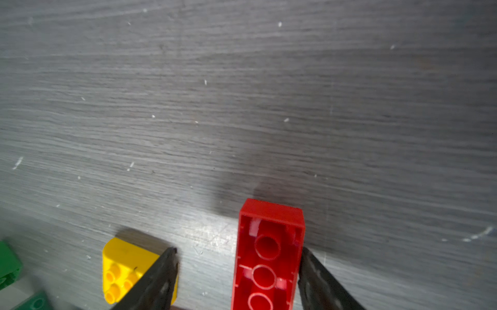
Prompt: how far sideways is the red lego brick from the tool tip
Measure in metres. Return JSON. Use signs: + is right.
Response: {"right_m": 0.017}

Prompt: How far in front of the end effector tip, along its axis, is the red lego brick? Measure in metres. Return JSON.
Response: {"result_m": 0.005}

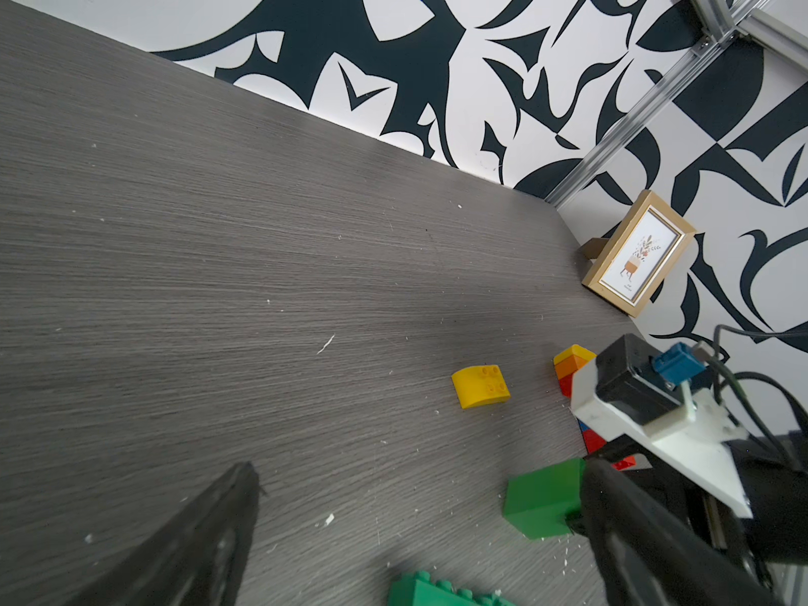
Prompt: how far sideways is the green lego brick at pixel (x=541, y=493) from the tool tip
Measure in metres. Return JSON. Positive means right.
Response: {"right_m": 0.098}

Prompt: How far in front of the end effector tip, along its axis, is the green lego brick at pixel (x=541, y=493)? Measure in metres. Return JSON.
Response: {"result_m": 0.105}

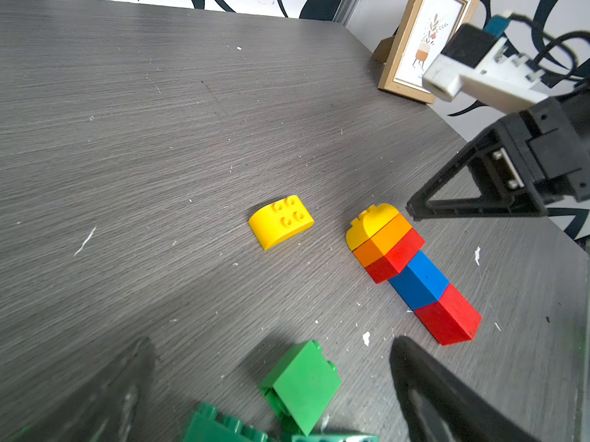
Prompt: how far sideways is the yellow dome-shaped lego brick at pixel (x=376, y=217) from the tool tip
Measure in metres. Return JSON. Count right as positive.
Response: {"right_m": 0.111}

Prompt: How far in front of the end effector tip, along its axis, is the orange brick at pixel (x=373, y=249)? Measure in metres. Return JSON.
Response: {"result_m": 0.138}

